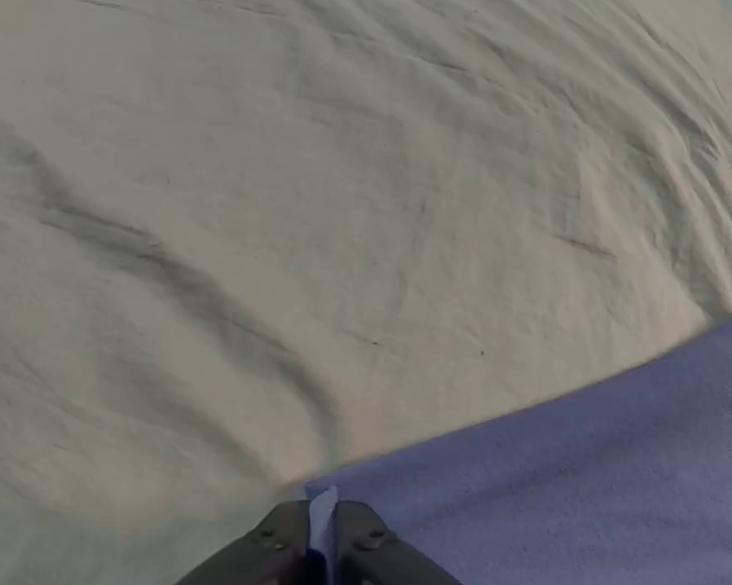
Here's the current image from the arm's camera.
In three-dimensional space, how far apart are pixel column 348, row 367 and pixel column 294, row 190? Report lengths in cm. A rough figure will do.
Approximately 7cm
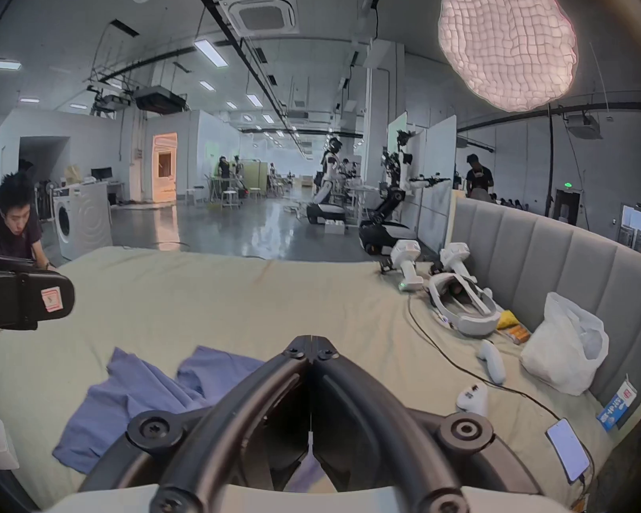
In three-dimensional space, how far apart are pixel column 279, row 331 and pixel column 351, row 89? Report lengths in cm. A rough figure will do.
Approximately 734cm
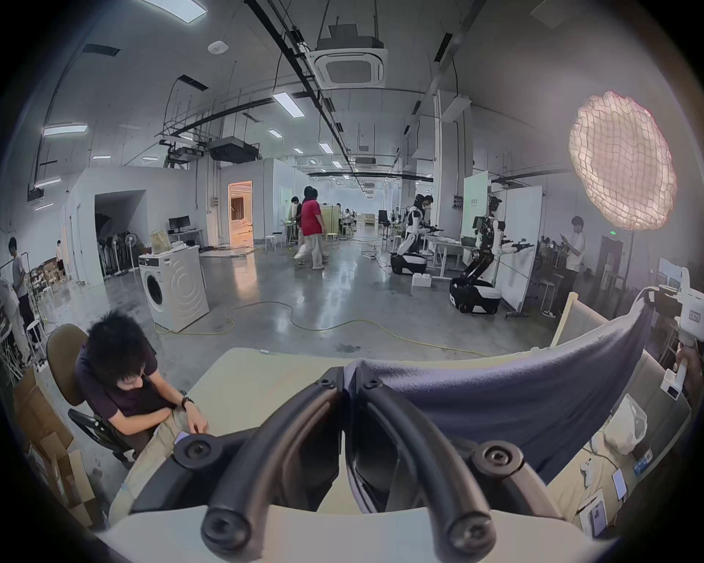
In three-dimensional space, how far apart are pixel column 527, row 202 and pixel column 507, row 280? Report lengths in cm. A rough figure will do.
Approximately 123cm
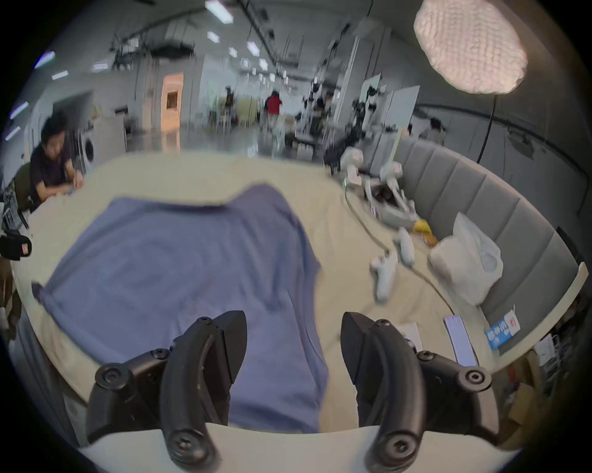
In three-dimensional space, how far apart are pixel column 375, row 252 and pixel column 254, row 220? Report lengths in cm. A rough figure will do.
Approximately 34cm
